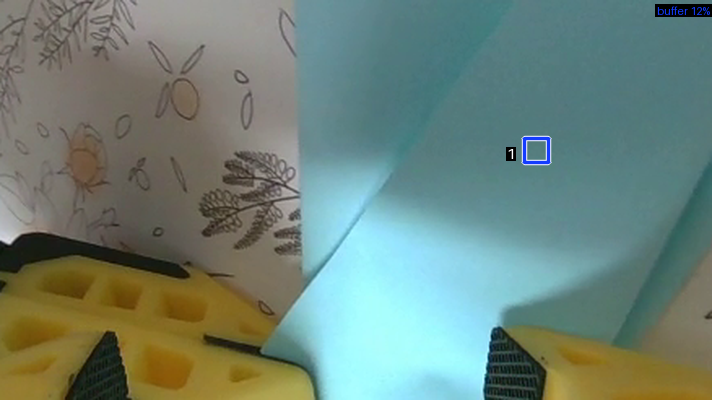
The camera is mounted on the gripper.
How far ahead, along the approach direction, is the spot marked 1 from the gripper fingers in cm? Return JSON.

{"estimate_cm": 0.6}

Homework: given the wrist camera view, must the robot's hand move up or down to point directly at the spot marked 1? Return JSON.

{"estimate": "up"}

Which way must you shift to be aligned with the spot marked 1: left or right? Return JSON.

{"estimate": "right"}

